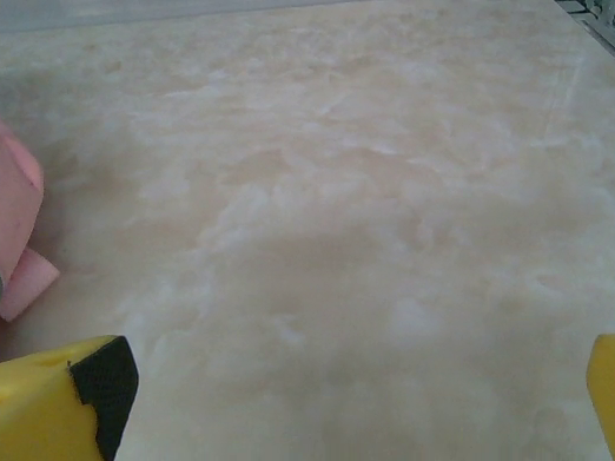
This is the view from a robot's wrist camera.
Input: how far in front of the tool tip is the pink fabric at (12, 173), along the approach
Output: Around 10.5 centimetres
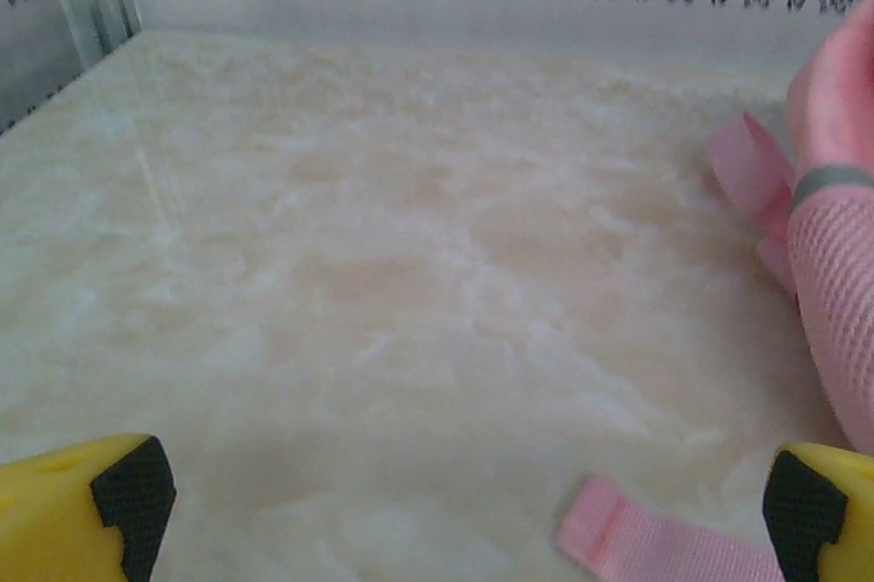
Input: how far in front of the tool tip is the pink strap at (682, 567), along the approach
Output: Around 4.0 centimetres
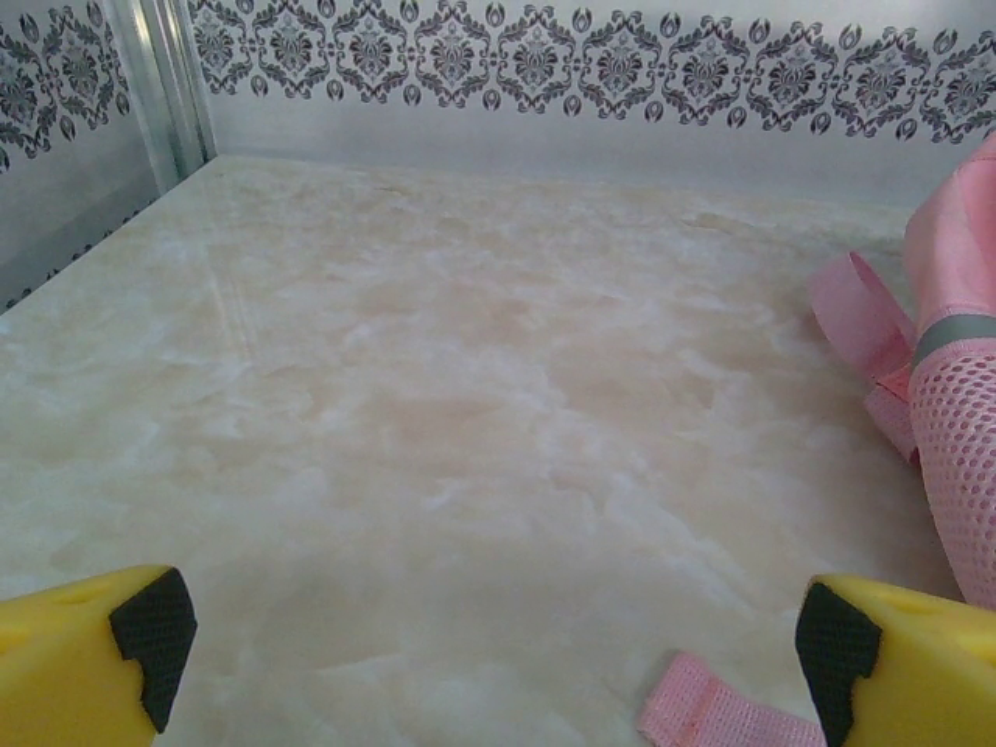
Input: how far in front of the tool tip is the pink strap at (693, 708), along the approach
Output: Around 3.5 centimetres
